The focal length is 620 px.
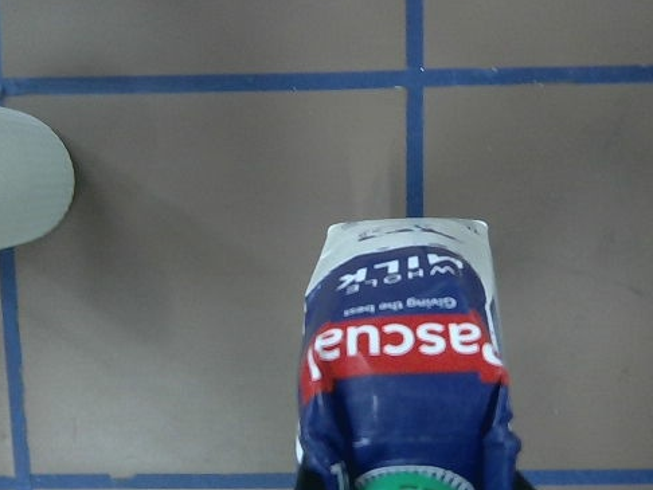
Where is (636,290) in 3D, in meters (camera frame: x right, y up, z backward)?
(0.182, -0.027, -0.359)

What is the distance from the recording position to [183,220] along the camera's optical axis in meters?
0.371

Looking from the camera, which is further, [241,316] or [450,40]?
[241,316]

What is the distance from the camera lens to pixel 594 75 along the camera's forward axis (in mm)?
347

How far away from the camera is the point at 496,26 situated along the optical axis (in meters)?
0.347

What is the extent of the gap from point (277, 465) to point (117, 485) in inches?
3.96

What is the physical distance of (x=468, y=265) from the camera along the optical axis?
179 mm

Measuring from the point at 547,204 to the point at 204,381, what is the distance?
22.9 centimetres

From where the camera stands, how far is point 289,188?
1.196ft

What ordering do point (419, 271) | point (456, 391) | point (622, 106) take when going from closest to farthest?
point (456, 391) → point (419, 271) → point (622, 106)

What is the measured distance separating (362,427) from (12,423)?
0.336 meters

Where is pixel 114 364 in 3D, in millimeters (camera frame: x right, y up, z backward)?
(-128, -72, -384)

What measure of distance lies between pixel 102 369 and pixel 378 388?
29.4cm

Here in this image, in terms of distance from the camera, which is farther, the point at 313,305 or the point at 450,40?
the point at 450,40

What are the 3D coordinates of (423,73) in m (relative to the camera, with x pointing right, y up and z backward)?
(0.055, 0.097, -0.352)

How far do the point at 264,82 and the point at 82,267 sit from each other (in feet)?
0.504

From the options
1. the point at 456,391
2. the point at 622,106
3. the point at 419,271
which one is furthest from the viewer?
the point at 622,106

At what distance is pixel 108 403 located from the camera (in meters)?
0.387

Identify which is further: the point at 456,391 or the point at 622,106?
the point at 622,106

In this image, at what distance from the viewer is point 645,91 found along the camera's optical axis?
34.6cm

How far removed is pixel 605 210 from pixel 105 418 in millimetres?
324

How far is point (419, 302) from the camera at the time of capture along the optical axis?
148 mm

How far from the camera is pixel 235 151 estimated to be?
0.364m
